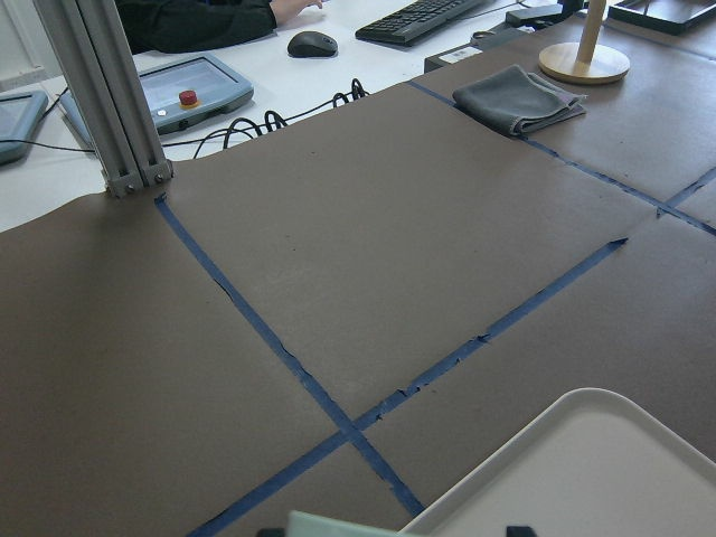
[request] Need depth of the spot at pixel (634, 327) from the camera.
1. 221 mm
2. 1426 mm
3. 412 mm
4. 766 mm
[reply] 3. 412 mm
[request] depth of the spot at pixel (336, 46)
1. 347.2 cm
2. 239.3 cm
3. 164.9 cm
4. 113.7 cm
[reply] 4. 113.7 cm
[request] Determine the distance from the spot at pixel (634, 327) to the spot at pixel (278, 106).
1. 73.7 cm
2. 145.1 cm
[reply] 1. 73.7 cm
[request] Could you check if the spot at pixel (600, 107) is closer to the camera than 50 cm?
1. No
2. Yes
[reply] 1. No
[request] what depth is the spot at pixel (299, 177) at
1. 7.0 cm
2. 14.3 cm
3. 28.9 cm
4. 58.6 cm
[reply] 4. 58.6 cm
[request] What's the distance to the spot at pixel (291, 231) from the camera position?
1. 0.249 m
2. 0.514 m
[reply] 2. 0.514 m
